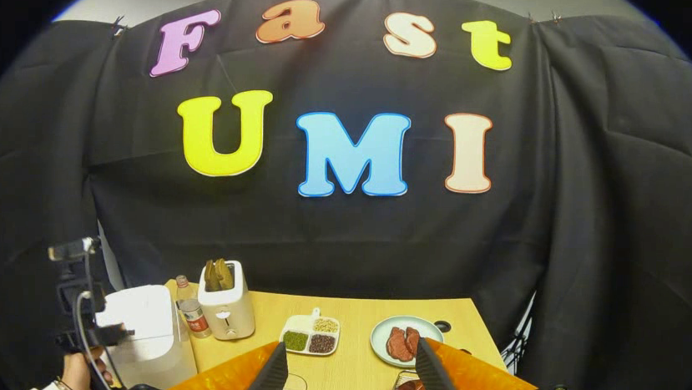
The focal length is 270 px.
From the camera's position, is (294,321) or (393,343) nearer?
(393,343)

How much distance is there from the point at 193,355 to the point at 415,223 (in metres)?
0.79

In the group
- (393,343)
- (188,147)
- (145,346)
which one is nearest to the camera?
(145,346)

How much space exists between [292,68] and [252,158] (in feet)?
1.15

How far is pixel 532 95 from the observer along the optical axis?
786mm

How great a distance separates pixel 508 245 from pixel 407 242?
0.39 m

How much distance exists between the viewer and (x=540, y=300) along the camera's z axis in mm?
673

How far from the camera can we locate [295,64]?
29.73 inches

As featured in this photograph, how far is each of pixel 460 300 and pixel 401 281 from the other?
224 mm

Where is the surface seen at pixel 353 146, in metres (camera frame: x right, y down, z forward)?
(0.023, -0.171, 0.817)

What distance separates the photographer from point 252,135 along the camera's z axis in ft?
2.55

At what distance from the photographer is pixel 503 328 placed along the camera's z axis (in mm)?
783

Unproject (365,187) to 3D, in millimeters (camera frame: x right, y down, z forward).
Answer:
(60, -28, 842)

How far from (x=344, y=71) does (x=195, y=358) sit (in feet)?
3.38

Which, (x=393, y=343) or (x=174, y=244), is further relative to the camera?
(x=174, y=244)

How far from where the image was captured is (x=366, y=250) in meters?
0.86

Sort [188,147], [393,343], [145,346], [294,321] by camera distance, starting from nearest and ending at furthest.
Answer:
[145,346] → [393,343] → [294,321] → [188,147]

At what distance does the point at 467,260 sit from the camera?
2.806 feet

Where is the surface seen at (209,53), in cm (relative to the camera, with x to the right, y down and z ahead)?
(-46.4, -58.2, 71.9)

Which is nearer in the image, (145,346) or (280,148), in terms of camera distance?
(145,346)

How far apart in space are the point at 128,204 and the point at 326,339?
2.859 ft

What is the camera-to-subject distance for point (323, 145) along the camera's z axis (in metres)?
0.81

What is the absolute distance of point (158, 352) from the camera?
315 mm
